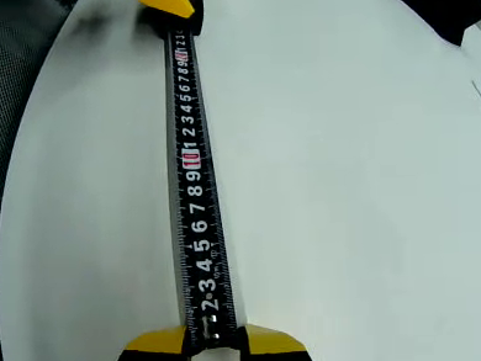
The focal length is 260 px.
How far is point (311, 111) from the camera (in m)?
0.17
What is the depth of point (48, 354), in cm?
11.8
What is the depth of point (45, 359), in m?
0.12
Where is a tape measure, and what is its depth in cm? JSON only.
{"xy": [204, 277], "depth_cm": 12.2}
